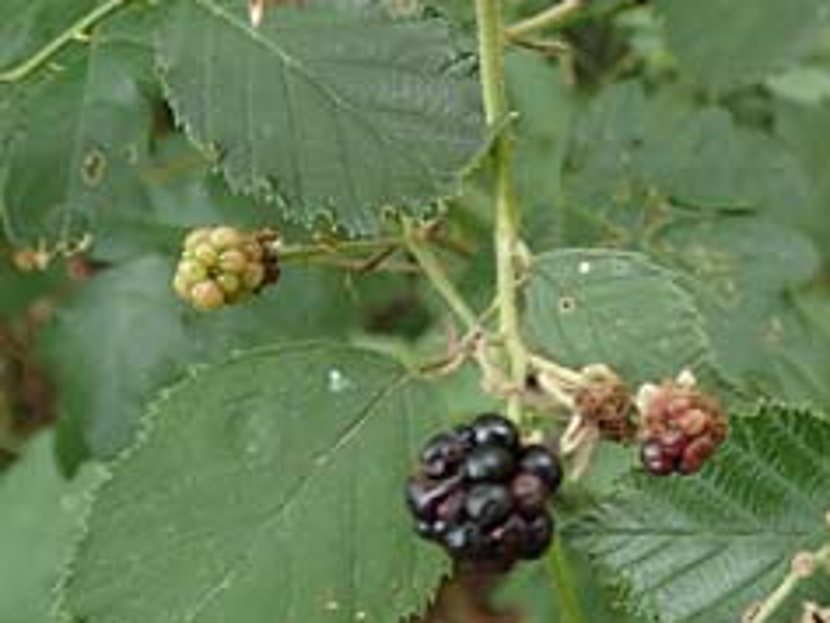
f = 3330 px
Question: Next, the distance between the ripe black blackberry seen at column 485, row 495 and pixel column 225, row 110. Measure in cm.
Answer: 9 cm

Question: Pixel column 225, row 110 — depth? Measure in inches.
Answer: 18 in

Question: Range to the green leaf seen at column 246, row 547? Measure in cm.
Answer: 42 cm

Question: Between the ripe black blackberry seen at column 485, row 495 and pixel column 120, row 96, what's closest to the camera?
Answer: the ripe black blackberry seen at column 485, row 495

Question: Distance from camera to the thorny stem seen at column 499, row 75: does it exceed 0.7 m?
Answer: no

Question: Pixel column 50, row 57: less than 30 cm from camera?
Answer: no

